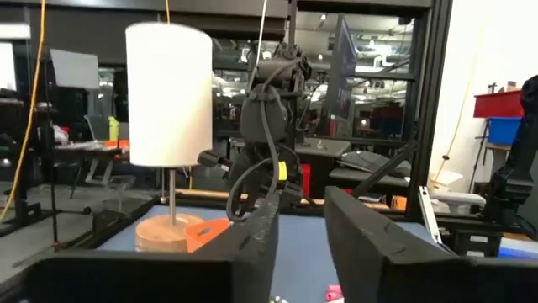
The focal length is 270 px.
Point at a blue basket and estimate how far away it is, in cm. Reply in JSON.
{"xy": [503, 125], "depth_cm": 211.3}
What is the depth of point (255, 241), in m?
0.064
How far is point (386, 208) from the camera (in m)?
0.821
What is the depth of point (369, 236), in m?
0.067
